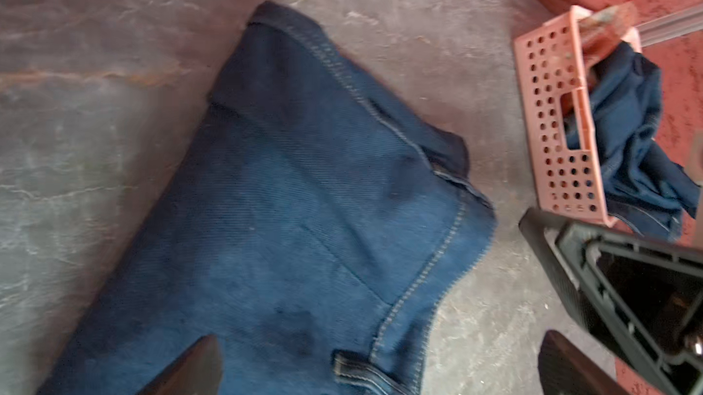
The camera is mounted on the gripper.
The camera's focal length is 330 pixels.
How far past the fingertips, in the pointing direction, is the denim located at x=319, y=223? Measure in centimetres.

9.7 centimetres.

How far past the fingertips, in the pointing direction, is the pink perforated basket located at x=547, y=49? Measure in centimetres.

37.4 centimetres.

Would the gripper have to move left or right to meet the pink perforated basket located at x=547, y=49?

Right.

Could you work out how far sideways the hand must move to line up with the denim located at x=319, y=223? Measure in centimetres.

Left by 3.3 centimetres.

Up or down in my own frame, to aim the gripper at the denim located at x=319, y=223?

Down.

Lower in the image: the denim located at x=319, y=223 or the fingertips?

The fingertips.

